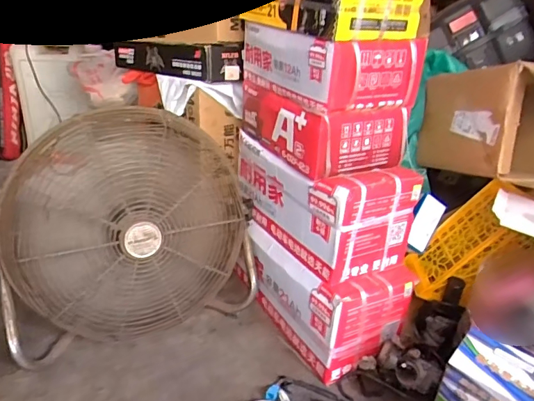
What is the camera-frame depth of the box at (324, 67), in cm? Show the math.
Edge pixels: (244, 63), (420, 78)
Physical span across the view ≈ 35.5 cm
Span in pixels = √((420 − 244)² + (78 − 63)²) = 177 px
Focal length ≈ 450 px
Depth = focal length × physical span ÷ span in pixels = 450 × 35.5 ÷ 177 = 90.3 cm
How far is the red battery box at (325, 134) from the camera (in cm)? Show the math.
Edge pixels: (242, 125), (405, 146)
Physical span across the view ≈ 34.8 cm
Span in pixels = √((405 − 242)² + (146 − 125)²) = 164 px
Depth = focal length × physical span ÷ span in pixels = 450 × 34.8 ÷ 164 = 95.5 cm
